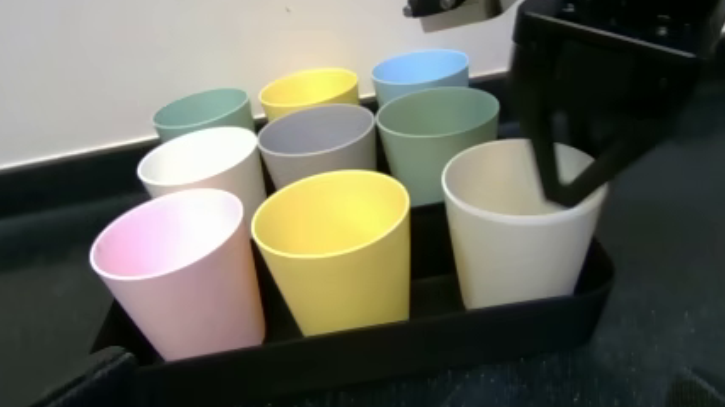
Looking at the black tray seen at (348, 348) and the spot at (184, 34), the one further back is the spot at (184, 34).
Of the spot at (129, 139) and the spot at (413, 323), nearest the camera position is the spot at (413, 323).
From the viewpoint of this photo, the white cup seen at (522, 239) is 240 millimetres away.
In the depth comparison of the white wall seen at (95, 19) and the spot at (333, 336), the closer one is the spot at (333, 336).
